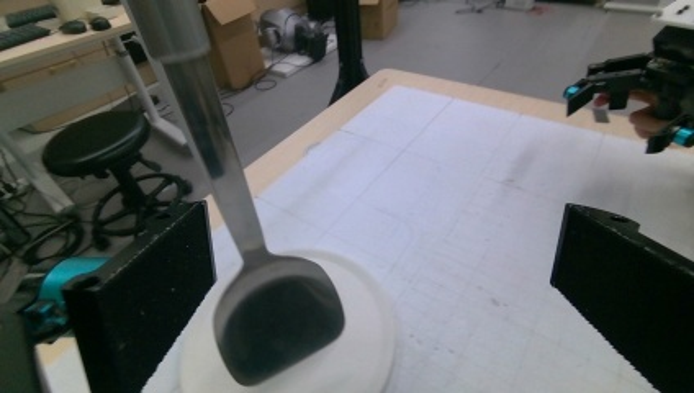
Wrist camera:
Can you tell how far the spot at (239, 180) is from the camera? Answer: Maybe 0.22 m.
Guess how far the spot at (69, 117) is from the lens. Answer: Depth: 2.05 m.
What distance is the spot at (179, 171) from the camera at? Answer: Around 1.63 m.
Tell me the distance from the camera to the spot at (360, 208). Answer: Its depth is about 0.48 m.
Please give distance of the spot at (69, 117) from the spot at (123, 23). Answer: 1.16 m or so.
What's the spatial distance between the spot at (239, 180) and the spot at (516, 61)? Answer: roughly 2.39 m
How much more distant from the viewpoint is the spot at (516, 61) than the spot at (123, 23)? Answer: Roughly 0.92 m.
